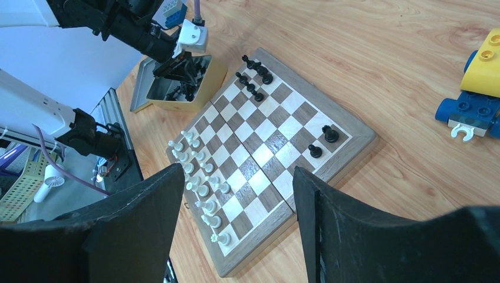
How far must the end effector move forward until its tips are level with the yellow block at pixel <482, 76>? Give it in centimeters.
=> About 10.3 centimeters.
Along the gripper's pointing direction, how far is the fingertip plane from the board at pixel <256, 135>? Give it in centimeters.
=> About 18.8 centimeters.
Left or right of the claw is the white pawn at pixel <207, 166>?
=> Left.
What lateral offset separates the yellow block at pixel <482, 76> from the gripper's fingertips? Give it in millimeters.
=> Right: 212 millimeters.
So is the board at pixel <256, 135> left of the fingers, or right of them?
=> Right.
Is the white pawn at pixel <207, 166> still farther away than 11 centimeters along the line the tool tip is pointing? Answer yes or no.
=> Yes.
